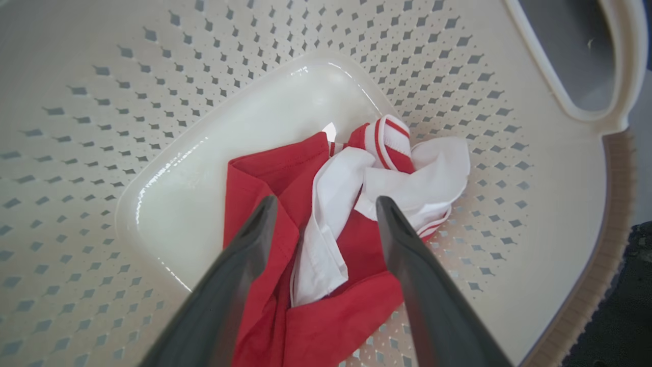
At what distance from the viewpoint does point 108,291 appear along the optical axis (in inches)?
5.87

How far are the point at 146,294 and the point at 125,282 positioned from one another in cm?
1.7

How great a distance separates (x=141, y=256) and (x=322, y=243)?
0.146 m

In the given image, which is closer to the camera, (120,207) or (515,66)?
(515,66)

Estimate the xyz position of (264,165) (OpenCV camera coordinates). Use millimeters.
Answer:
(-51, -23, 197)

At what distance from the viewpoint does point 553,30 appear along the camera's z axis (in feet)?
1.023

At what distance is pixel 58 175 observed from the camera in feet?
0.405

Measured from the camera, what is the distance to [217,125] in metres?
0.202

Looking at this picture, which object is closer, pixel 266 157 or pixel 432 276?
pixel 432 276

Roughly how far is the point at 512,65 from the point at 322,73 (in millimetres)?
145

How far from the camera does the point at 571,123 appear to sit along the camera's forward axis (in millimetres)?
129

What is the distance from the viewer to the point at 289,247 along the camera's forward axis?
0.533 feet

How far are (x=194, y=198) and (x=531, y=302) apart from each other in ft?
0.781

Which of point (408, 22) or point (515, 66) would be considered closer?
point (515, 66)

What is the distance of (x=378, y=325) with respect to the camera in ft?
0.538

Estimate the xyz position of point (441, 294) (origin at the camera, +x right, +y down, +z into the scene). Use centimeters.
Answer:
(3.0, 2.7, 6.5)

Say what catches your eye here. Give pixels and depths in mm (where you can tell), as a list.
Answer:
- basket [153,66]
- clothing [286,168]: 198 mm

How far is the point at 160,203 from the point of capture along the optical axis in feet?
0.646
